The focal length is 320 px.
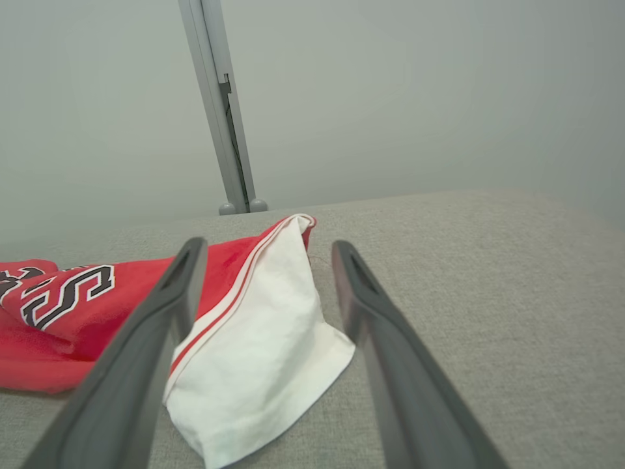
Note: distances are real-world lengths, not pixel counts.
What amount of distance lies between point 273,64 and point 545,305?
20.63 inches

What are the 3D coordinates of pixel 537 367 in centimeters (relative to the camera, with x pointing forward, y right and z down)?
(20.2, 13.3, 7.9)

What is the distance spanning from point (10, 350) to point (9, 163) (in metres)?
0.663

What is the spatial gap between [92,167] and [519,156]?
2.874ft

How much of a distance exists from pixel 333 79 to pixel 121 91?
396 millimetres

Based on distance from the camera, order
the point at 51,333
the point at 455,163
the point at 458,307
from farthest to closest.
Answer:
the point at 455,163, the point at 458,307, the point at 51,333

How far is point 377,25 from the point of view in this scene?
0.534 m

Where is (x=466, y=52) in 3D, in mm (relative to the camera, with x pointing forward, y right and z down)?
(561, 259, -309)

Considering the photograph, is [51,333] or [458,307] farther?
[458,307]

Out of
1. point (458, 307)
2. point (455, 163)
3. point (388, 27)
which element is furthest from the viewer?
point (455, 163)

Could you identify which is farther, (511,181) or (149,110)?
(511,181)

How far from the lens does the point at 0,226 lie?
693 millimetres

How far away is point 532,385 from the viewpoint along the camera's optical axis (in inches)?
7.56

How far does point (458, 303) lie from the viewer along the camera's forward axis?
24.6 cm

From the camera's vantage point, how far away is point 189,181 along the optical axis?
65.8 centimetres

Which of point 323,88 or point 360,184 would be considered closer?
point 323,88

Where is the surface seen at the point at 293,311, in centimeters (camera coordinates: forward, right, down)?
(18.2, -1.1, 4.4)

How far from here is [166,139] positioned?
60.8 cm

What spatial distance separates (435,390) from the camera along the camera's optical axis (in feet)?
0.216

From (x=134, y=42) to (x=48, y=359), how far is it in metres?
0.550

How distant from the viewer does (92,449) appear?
4.6cm

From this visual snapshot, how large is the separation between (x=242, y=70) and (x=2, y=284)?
1.628 feet

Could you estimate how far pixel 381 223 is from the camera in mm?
352
